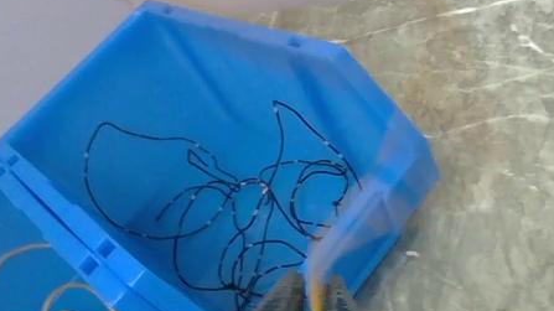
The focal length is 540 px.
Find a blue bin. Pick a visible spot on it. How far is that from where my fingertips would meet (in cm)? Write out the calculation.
Where the fingertips would meet: at (313, 285), depth ≈ 14.9 cm
Blue bin: at (218, 151), depth ≈ 42.9 cm
Forward = object depth - fingertip depth = 42.9 - 14.9 = 28.0 cm
Right of the fingertips ≈ -8.8 cm
Down from the fingertips ≈ -7.4 cm
Distance = √(forward² + right² + down²) = √(28.0² + (-8.8)² + (-7.4)²) = 30.3 cm
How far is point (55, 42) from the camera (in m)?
0.563
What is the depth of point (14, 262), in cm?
37.6
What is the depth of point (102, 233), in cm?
25.6
